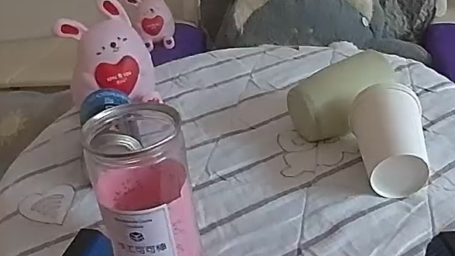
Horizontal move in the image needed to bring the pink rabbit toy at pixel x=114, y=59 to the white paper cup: right.
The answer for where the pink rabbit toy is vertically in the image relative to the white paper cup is up.
